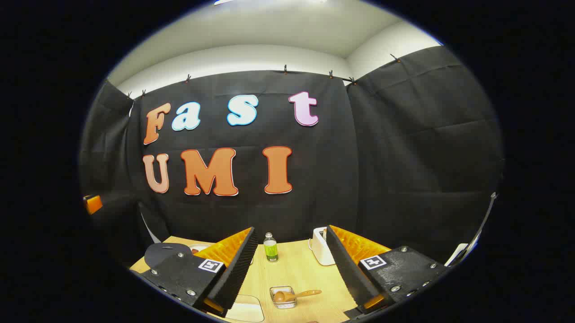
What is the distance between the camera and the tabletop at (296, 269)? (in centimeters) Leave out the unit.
48.7
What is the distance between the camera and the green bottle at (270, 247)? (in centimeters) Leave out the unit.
55.1
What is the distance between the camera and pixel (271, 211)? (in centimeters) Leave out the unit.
81.3
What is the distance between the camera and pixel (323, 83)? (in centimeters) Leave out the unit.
89.7
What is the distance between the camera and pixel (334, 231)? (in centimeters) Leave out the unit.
13.1
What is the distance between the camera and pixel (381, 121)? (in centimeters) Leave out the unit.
71.8
